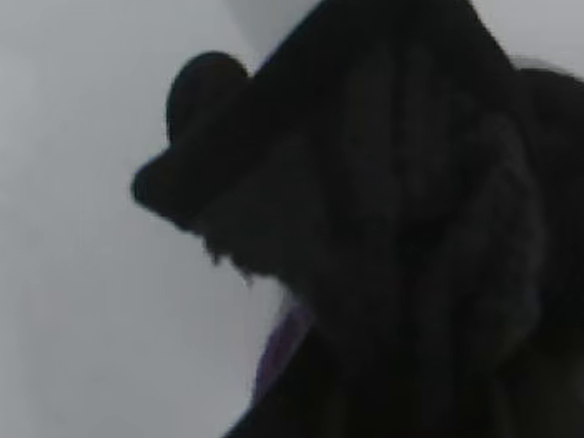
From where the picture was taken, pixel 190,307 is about 17.0 cm away.
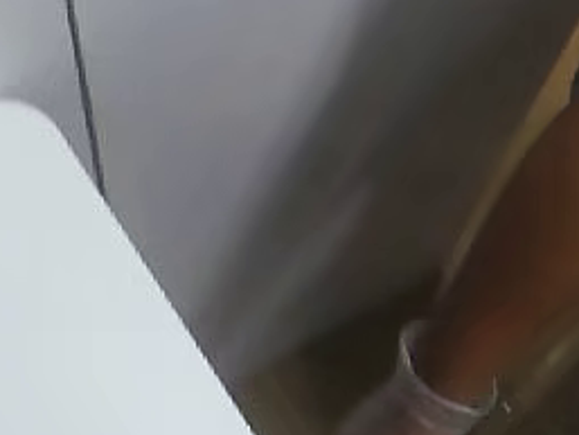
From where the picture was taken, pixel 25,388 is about 43.7 cm away.
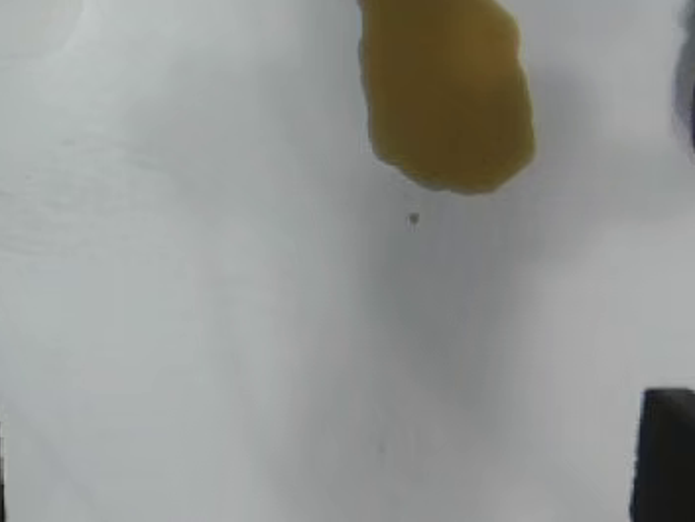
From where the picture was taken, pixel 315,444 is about 38.4 cm away.
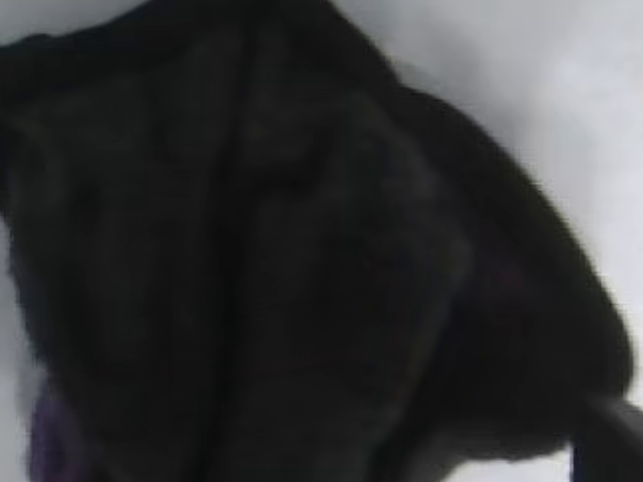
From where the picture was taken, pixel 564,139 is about 17.3 cm away.
